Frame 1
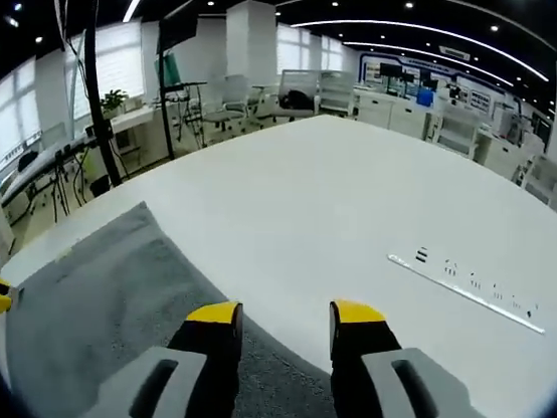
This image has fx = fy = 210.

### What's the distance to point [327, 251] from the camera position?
22.0 centimetres

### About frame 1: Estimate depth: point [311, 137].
54.4 centimetres

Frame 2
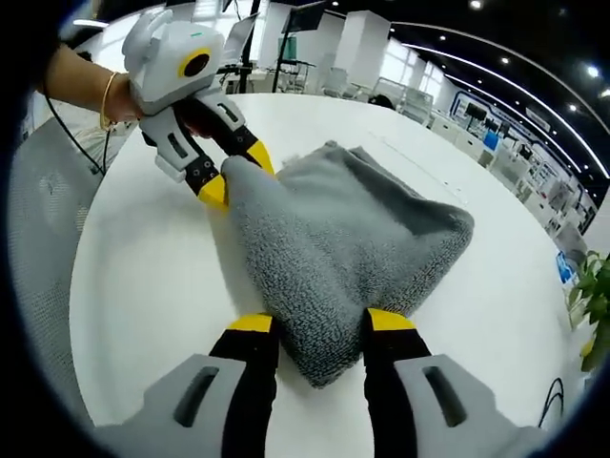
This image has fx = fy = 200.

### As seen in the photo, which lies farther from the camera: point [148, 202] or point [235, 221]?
Point [148, 202]

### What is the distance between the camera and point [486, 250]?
21.9 centimetres

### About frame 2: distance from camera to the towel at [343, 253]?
13.1 centimetres

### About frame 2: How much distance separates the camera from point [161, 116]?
11.3 centimetres

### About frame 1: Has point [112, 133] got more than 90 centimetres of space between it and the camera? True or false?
False

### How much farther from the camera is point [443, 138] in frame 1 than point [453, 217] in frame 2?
151.8 centimetres

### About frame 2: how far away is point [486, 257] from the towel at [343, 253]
23.6 centimetres

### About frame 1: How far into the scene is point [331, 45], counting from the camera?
490.6 centimetres

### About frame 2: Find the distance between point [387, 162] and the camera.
33.9 centimetres

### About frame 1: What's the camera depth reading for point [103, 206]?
29.3 centimetres

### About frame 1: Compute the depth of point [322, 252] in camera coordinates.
21.9 centimetres

